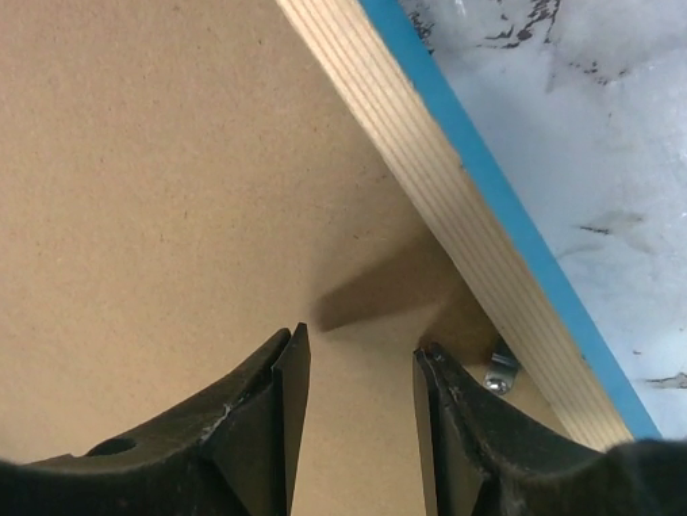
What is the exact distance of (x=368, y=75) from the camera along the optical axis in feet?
0.373

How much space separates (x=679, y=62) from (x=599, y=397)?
7.9 centimetres

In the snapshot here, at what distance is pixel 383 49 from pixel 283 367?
0.074 metres

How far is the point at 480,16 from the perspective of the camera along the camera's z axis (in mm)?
112

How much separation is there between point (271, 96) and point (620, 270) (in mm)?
95

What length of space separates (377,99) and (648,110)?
57 millimetres

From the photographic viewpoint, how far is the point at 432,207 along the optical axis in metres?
0.123

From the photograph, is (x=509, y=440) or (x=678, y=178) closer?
(x=509, y=440)

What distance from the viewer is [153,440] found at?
80 mm

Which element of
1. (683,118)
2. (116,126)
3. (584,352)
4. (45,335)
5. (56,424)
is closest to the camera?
(683,118)

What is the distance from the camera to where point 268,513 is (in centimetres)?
11.4

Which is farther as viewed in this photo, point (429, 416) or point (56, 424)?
point (56, 424)

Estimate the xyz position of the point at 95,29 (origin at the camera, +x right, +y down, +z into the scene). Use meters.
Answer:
(-0.062, -0.057, 0.139)

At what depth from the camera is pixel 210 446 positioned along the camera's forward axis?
3.05 inches

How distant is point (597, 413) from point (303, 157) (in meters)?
0.100

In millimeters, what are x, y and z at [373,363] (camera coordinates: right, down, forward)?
(9, 32, 162)

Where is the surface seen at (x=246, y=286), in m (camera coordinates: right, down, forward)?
(-0.029, 0.009, 0.164)

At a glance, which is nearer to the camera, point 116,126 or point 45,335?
point 116,126

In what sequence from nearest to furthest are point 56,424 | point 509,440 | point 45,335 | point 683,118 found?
point 509,440 < point 683,118 < point 45,335 < point 56,424

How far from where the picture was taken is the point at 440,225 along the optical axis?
0.124 m

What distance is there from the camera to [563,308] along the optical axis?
0.126m

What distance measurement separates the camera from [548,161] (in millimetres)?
121

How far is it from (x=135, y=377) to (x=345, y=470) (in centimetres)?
8.9
